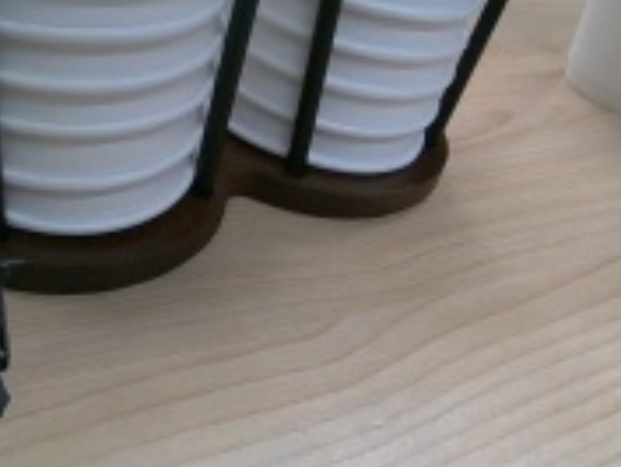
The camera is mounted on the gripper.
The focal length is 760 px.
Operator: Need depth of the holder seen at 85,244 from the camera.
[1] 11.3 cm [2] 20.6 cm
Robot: [2] 20.6 cm
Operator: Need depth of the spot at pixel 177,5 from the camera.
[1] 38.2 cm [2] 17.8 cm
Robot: [2] 17.8 cm
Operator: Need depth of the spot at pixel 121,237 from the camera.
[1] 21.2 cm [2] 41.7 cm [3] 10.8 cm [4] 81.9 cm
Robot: [1] 21.2 cm
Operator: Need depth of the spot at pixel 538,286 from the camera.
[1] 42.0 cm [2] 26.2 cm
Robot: [2] 26.2 cm
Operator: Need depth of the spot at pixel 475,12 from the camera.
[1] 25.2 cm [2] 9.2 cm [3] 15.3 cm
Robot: [1] 25.2 cm
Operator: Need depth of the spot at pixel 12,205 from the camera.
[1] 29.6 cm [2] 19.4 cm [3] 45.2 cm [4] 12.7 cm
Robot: [2] 19.4 cm
